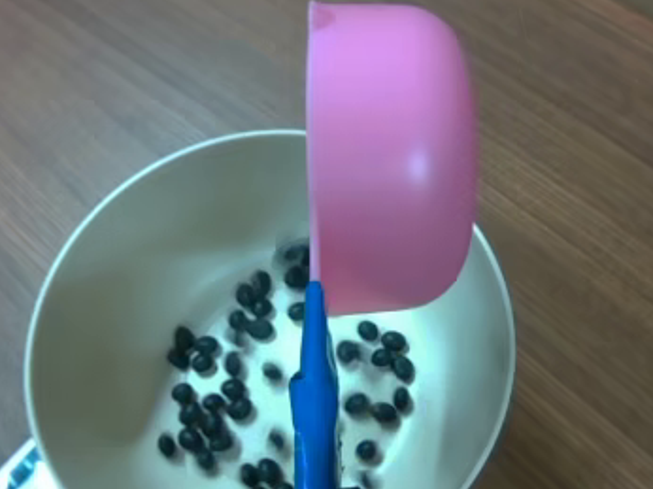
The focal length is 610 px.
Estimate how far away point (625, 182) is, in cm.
33.7
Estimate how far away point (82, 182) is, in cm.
36.6
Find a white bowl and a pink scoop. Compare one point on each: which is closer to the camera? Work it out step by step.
White bowl: pixel (191, 225), depth ≈ 26.1 cm
Pink scoop: pixel (393, 140), depth ≈ 11.8 cm
Comparison: 11.8 < 26.1
Closer to the camera: pink scoop
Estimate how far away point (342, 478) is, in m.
0.247
